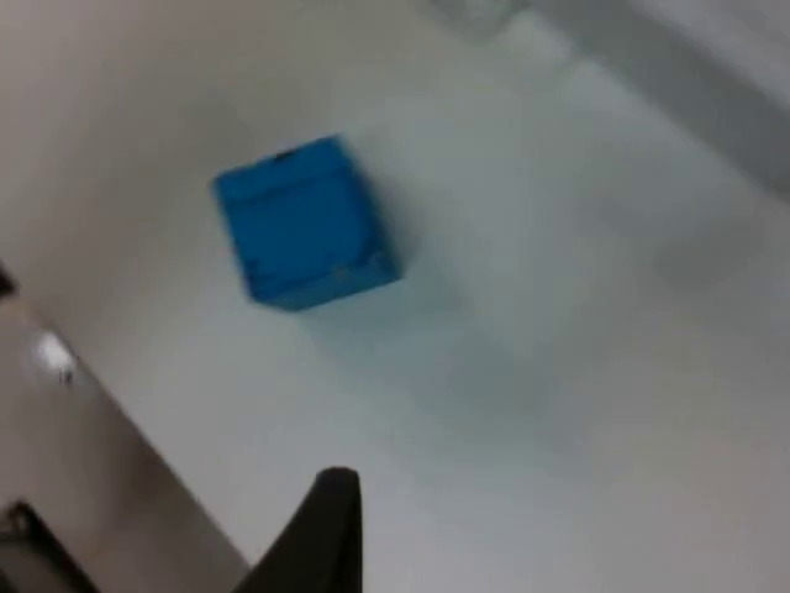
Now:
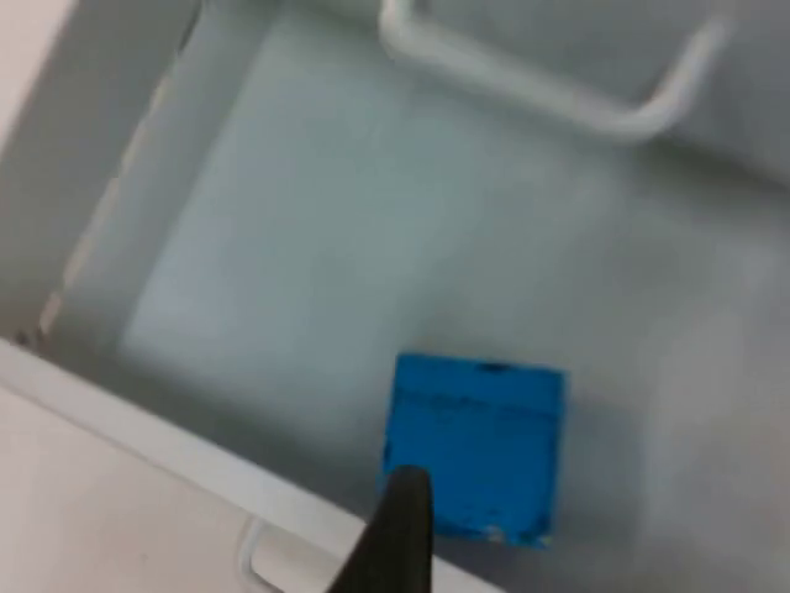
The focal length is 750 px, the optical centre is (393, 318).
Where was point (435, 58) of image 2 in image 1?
out of view
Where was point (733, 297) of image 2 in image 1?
out of view
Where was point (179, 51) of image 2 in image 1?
out of view
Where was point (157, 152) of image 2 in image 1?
out of view
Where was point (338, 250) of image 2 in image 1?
out of view
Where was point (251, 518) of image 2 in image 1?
out of view
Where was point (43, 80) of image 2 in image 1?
out of view
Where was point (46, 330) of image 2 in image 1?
out of view
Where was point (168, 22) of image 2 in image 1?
out of view
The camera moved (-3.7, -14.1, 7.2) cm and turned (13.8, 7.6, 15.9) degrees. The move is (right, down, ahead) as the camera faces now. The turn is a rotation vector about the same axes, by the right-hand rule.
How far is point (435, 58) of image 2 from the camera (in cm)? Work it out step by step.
Same point in image 1: out of view, so can't triangulate
Estimated depth: about 17.6 cm
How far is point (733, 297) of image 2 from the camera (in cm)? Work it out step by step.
Same point in image 1: out of view, so can't triangulate
Estimated depth: about 27.5 cm
